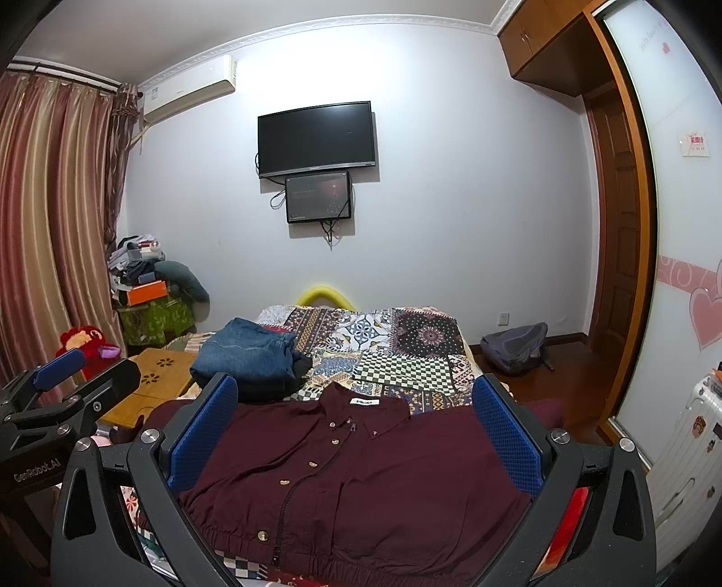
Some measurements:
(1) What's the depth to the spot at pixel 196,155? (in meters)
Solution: ~1.563 meters
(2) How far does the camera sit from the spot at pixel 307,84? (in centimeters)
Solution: ~140.8 centimeters
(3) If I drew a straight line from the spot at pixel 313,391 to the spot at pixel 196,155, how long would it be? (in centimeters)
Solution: ~187.0 centimeters
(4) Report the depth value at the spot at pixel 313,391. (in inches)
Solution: ~24.4 inches
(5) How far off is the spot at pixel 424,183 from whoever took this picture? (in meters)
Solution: ~1.551 meters
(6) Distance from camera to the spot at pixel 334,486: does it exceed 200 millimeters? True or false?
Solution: True
